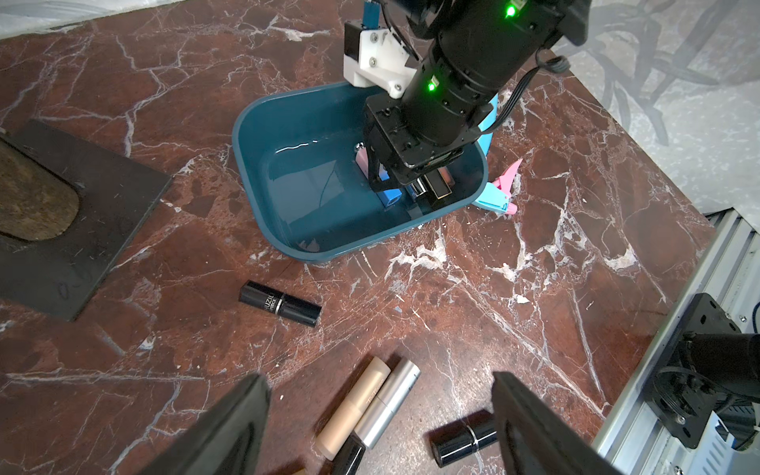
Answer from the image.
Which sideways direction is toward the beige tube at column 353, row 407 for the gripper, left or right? left
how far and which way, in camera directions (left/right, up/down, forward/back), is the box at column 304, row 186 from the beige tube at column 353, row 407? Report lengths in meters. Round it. left by 0.06, up by 0.20, forward by 0.07
